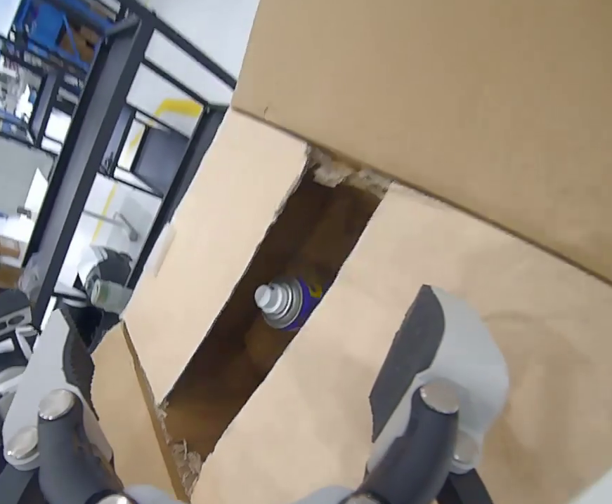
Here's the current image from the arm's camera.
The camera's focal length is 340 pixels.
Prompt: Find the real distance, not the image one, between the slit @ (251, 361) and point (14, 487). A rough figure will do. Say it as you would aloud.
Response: three hundred thirty-four millimetres

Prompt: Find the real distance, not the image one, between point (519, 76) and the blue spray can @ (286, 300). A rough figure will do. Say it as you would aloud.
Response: one hundred eighty-six millimetres

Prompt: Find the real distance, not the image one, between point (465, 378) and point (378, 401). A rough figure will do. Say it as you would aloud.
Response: twenty-three millimetres

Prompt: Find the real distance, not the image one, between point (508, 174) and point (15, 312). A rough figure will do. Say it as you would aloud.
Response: four hundred twenty-seven millimetres

